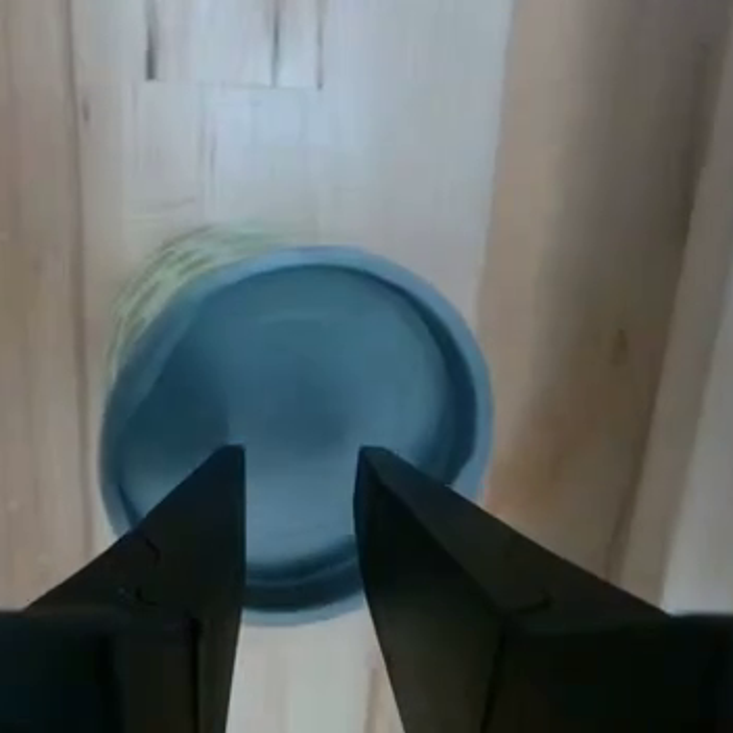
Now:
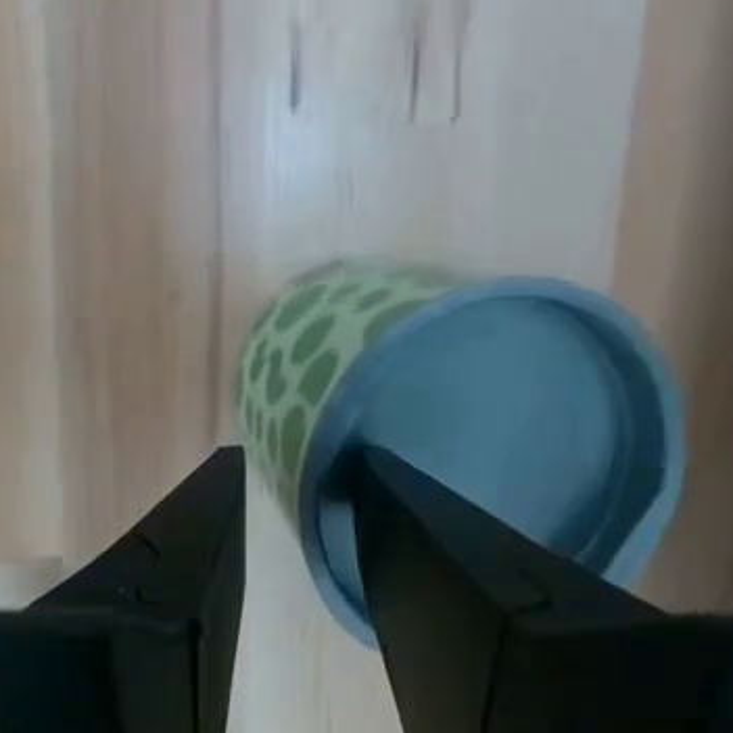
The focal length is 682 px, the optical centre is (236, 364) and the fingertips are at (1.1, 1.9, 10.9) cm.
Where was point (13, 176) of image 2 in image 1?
out of view
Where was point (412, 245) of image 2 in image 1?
[278, 215]
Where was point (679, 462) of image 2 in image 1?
[491, 420]
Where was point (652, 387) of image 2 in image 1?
[464, 361]
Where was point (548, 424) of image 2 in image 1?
[374, 397]
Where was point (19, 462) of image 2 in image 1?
out of view
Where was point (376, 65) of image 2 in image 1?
[236, 25]
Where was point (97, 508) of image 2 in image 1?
out of view
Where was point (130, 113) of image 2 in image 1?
out of view
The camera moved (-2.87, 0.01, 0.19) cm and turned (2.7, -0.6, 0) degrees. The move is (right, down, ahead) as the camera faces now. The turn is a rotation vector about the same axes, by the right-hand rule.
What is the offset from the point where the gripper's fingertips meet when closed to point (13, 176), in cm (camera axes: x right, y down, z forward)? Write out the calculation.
Same point in image 1: out of view, so can't triangulate
Depth by eye ≈ 13.6 cm
Right of the camera = (x - centre x) · depth / focal length = (13 - 236) · 13.6 / 682 = -4.4 cm
Down from the camera = (y - centre y) · depth / focal length = (176 - 364) · 13.6 / 682 = -3.7 cm
Offset = (right, down, depth) - fingertips = (-4.4, -3.7, 13.6) - (1.1, 1.9, 10.9) = (-5.5, -5.6, 2.7) cm
Between the fingers? no
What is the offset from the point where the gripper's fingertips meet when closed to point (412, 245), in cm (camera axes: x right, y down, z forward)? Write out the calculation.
Same point in image 1: (278, 215)
Lens distortion: small
Without the rotation = (278, 215) rotated by (-2.7, 0.6, 0) degrees = (285, 248)
Parallax in x = 285 - 412 = -127 px
Pixels from centre = 285 - 236 = 49 px
Depth = (focal length · move right - pixels from centre · move ahead) / parallax = (682 · (-2.87) - 49 · 0.19) / (-127) = (-1957.34 - 9.31) / (-127) = -1966.65 / (-127) = 15.5 cm
Right of the camera = (x - centre x) · depth / focal length = (412 - 236) · 15.5 / 682 = 4.0 cm
Down from the camera = (y - centre y) · depth / focal length = (245 - 364) · 15.5 / 682 = -2.7 cm
Offset = (right, down, depth) - fingertips = (4.0, -2.7, 15.5) - (1.1, 1.9, 10.9) = (2.9, -4.6, 4.6) cm
Between the fingers? no
